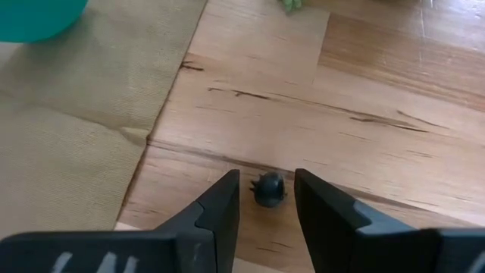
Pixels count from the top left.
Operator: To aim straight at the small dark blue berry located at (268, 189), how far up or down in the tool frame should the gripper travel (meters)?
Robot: down 0.005 m
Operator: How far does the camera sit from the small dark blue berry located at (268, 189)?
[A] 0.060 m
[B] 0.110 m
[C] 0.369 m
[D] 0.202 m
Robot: [B]
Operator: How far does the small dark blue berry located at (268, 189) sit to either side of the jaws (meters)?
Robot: left 0.001 m
